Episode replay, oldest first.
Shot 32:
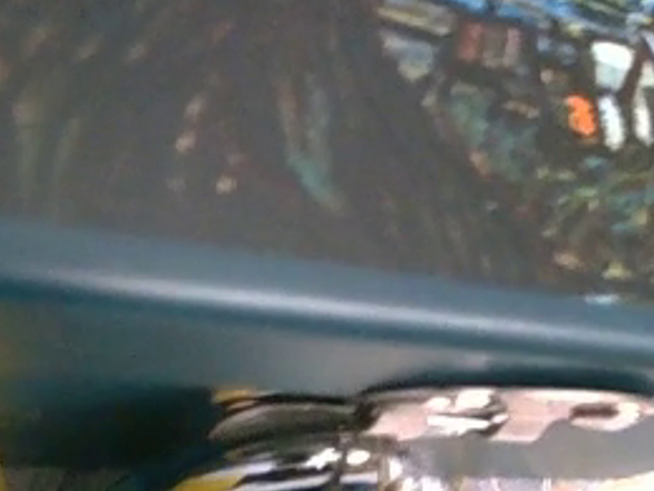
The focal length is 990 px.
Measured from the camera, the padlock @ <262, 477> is 8.4 cm away.
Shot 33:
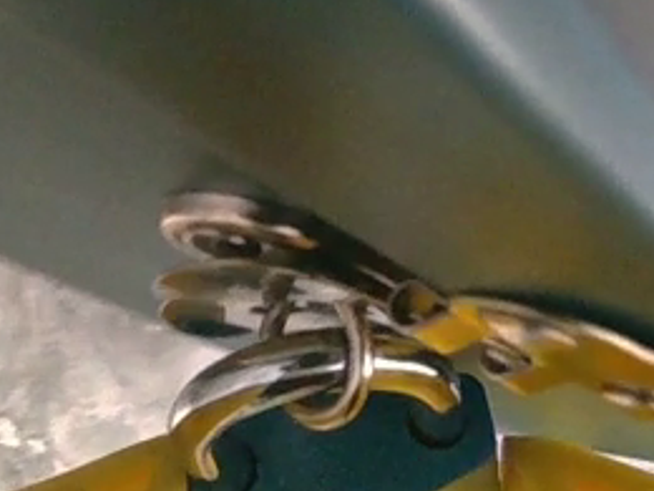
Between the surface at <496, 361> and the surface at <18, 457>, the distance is 9.9 cm.
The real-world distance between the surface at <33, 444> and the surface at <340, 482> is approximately 9.0 cm.
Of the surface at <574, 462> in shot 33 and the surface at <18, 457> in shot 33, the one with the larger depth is the surface at <18, 457> in shot 33.
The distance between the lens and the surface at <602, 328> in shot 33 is 7.6 cm.
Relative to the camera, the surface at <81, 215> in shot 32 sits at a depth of 4.5 cm.
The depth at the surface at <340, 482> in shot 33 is 8.5 cm.
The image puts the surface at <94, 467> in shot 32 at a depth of 10.9 cm.
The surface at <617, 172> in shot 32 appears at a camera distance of 6.3 cm.
